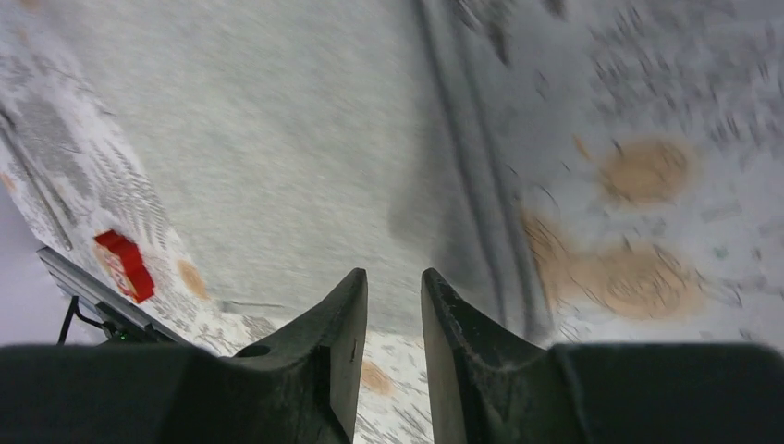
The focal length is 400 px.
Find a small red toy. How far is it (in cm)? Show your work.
Pixel: (118, 253)
Opposite edges: (104, 233), (149, 297)
Size in the image = sqrt((149 - 104)^2 + (297 - 233)^2) = 78 px
Actual size ≈ 7.6 cm
Distance from the camera = focal length * actual size / size in the image = 400 * 7.6 / 78 = 39.0 cm
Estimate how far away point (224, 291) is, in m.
0.314
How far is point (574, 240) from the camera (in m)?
0.136
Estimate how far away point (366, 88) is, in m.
0.154
